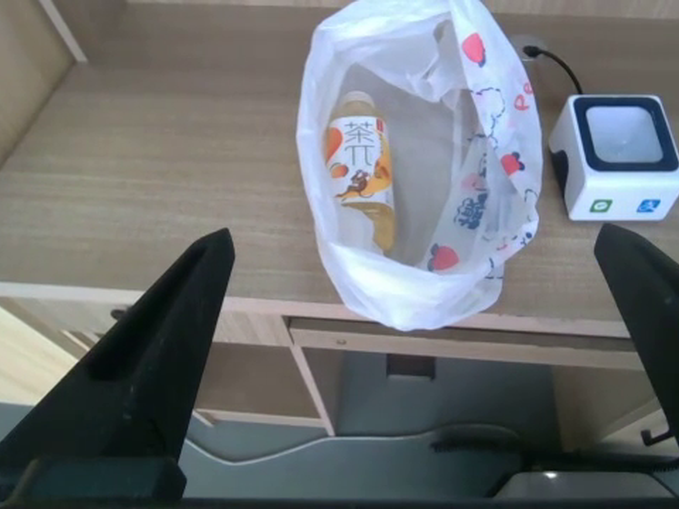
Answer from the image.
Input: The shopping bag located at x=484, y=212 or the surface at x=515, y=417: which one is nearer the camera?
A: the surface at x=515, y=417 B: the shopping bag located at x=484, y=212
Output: B: the shopping bag located at x=484, y=212
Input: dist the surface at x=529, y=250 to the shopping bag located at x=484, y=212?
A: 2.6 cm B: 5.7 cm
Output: B: 5.7 cm
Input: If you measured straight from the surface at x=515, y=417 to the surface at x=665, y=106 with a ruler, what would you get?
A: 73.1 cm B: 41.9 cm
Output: A: 73.1 cm
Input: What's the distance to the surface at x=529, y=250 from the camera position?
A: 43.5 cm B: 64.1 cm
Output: A: 43.5 cm
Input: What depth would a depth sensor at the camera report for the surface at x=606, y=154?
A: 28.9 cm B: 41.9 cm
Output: B: 41.9 cm
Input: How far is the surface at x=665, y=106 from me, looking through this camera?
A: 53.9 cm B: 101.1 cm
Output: A: 53.9 cm
